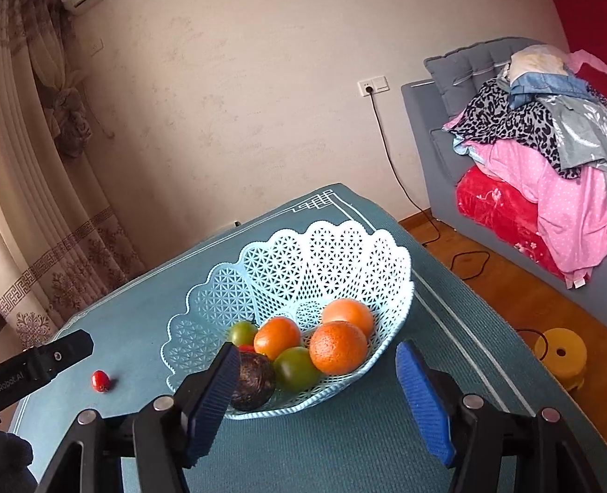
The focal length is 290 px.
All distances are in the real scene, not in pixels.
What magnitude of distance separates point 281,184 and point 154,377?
1.321 m

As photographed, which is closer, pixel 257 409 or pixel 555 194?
pixel 257 409

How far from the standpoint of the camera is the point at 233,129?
134.5 centimetres

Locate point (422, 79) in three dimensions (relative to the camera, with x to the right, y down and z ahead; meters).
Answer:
(0.694, -1.032, 1.415)

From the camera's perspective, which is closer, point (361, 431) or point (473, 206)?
point (361, 431)

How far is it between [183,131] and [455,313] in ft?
4.777

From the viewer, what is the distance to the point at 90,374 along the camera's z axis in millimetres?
314

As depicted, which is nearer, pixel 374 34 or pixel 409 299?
pixel 409 299

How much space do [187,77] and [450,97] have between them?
1.388 meters

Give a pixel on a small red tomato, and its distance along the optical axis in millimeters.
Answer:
[100,381], 270 millimeters

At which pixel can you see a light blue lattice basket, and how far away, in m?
(316, 253), 0.304 m

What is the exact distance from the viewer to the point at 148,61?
1087 mm

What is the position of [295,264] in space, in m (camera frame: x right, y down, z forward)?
(-0.009, 0.019, 0.312)

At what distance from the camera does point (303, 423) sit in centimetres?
17.5

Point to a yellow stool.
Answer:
(561, 353)

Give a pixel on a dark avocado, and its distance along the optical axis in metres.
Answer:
(252, 381), 0.166 metres

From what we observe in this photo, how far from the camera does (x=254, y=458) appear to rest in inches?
6.37

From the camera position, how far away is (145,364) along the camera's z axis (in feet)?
0.983

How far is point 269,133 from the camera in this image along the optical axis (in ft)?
4.567

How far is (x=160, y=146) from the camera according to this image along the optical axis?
1281mm

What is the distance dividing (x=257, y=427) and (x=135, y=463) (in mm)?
141
